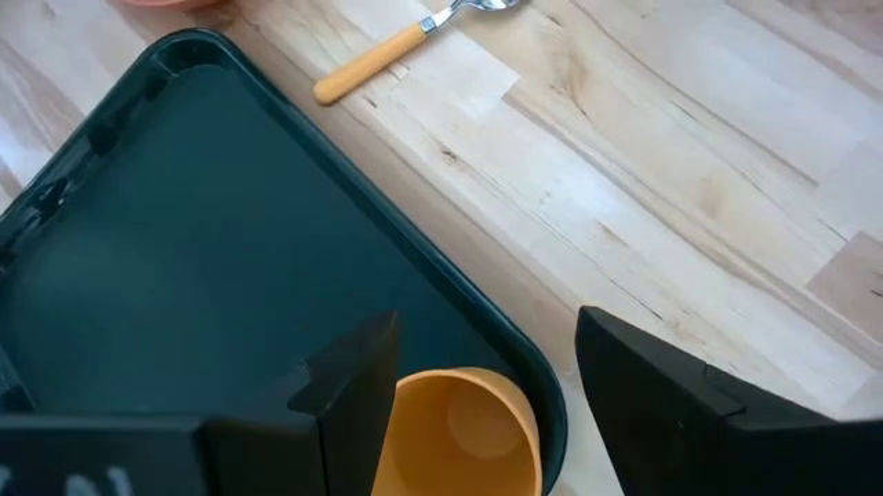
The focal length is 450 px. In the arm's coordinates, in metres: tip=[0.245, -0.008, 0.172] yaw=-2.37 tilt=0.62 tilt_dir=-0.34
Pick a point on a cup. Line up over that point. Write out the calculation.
Cup: pixel (461, 445)
Going straight down, the gripper lands at: (548, 332)
Error right in the image ≈ -0.056 m
Error up in the image ≈ -0.070 m
Image right, in the arm's axes = (cos(yaw), sin(yaw)) = (cos(-2.37), sin(-2.37)) = (-0.717, -0.697)
Image up, in the arm's axes = (-sin(yaw), cos(yaw)) = (0.697, -0.717)
Move = error right × image right + error up × image up = -0.056 × (-0.717, -0.697) + (-0.070) × (0.697, -0.717) = (-0.009, 0.089) m
Target = tip + move = (0.245, -0.008) + (-0.009, 0.089) = (0.236, 0.081) m
Distance to move = √((-0.009)² + 0.089²) = 0.089 m
Lined up to begin with (within 0.02 m)? 0.089 ≥ 0.02, so no
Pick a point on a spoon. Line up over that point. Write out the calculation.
Spoon: pixel (345, 80)
Going straight down, the gripper lands at: (548, 332)
Error right in the image ≈ -0.142 m
Error up in the image ≈ 0.187 m
Image right, in the arm's axes = (cos(yaw), sin(yaw)) = (cos(-2.37), sin(-2.37)) = (-0.717, -0.697)
Image up, in the arm's axes = (-sin(yaw), cos(yaw)) = (0.697, -0.717)
Move = error right × image right + error up × image up = -0.142 × (-0.717, -0.697) + 0.187 × (0.697, -0.717) = (0.232, -0.035) m
Target = tip + move = (0.245, -0.008) + (0.232, -0.035) = (0.477, -0.043) m
Distance to move = √(0.232² + (-0.035)²) = 0.235 m
Lined up to begin with (within 0.02 m)? 0.235 ≥ 0.02, so no
